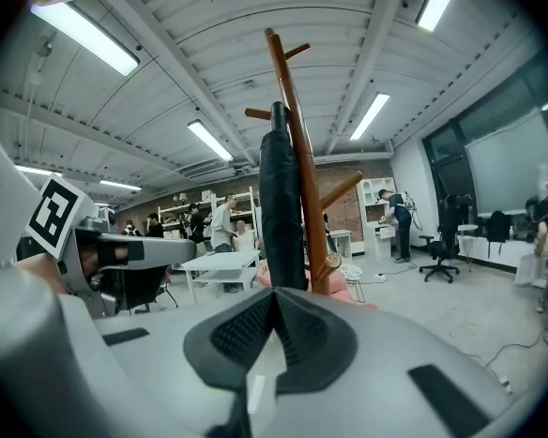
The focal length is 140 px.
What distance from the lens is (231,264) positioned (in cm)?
124.9

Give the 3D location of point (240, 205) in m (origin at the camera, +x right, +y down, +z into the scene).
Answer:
(-0.779, -0.308, 3.243)

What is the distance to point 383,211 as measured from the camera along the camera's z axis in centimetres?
279.0

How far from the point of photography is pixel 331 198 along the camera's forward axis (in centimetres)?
20.5

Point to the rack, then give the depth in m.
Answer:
(305, 167), 0.201 m

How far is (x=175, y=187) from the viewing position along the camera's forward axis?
3419mm

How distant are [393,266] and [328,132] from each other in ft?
8.955

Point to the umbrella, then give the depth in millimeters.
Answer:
[281,205], 190 millimeters

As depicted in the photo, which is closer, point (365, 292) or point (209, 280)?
point (209, 280)

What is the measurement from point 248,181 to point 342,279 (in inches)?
114.81

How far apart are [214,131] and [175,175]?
1.857m

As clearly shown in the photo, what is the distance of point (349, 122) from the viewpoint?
2.042 metres

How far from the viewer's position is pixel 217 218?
6.747 ft

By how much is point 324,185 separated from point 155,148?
11.709 feet

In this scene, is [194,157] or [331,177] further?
[331,177]

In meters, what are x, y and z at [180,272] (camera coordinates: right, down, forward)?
(-2.439, 1.396, 3.173)

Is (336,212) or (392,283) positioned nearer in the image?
(392,283)

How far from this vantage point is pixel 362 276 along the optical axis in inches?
76.48

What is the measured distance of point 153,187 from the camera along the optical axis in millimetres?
3290
